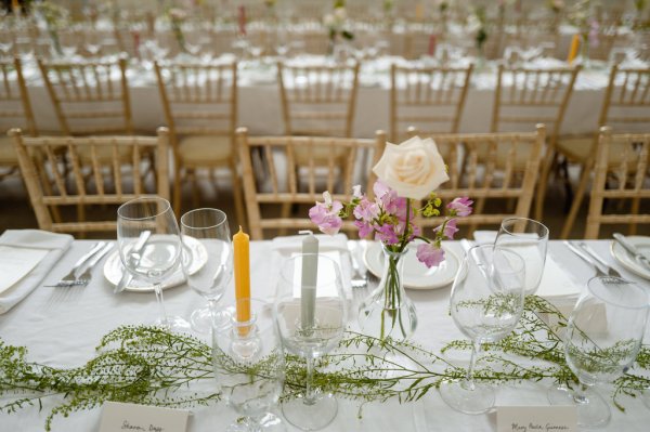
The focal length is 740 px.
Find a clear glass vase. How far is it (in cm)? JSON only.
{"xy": [389, 302], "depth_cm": 103.3}
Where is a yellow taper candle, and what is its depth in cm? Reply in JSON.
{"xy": [242, 275], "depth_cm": 99.2}
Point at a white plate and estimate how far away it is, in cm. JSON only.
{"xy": [171, 280], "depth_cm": 118.8}
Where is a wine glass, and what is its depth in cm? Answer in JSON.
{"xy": [483, 316], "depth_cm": 95.6}
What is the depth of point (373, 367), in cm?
102.0
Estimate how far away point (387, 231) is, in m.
0.937
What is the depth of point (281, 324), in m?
0.890
